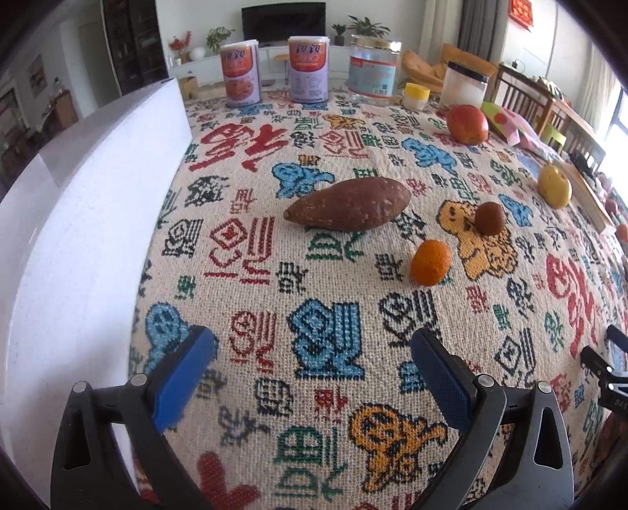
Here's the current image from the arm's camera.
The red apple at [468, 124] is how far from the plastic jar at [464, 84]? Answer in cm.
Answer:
13.6 cm
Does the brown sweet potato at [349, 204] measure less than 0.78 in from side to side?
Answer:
no
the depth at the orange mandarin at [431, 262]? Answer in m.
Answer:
0.138 m
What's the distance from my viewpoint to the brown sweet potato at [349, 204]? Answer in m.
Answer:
0.160 m
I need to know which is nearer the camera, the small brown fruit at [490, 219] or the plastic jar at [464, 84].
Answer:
the small brown fruit
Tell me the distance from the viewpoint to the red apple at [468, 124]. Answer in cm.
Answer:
25.2 cm
